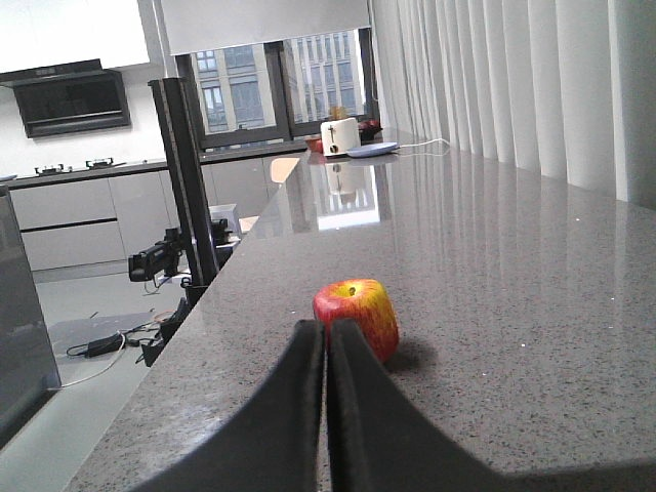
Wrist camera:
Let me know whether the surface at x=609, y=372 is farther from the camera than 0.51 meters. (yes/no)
No
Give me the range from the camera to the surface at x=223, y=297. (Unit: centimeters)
It's 64.6 centimeters away.
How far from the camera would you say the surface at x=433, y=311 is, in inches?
Estimated at 20.1 inches.
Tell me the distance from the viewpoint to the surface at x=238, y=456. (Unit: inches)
I'd say 2.7 inches.
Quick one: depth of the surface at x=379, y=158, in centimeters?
It's 206.6 centimeters away.
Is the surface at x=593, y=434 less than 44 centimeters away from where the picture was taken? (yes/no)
Yes
